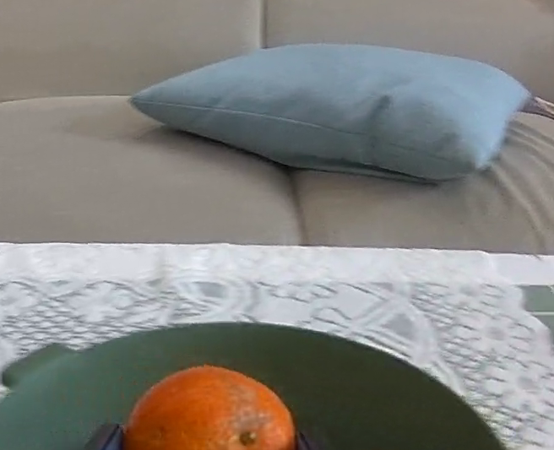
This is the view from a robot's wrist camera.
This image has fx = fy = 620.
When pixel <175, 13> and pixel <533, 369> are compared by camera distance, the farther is pixel <175, 13>.
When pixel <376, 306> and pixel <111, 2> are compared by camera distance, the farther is pixel <111, 2>.
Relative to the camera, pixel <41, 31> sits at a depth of 1.19 meters.
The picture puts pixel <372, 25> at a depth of 1.25 meters.
